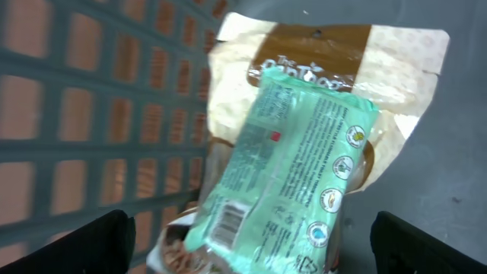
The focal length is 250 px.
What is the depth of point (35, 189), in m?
0.112
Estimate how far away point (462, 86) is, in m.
0.146
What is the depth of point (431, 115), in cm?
15.1
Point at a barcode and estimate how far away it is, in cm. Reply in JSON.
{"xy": [233, 209], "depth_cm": 14.6}
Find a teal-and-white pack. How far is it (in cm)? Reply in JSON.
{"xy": [264, 223], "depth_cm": 14.1}
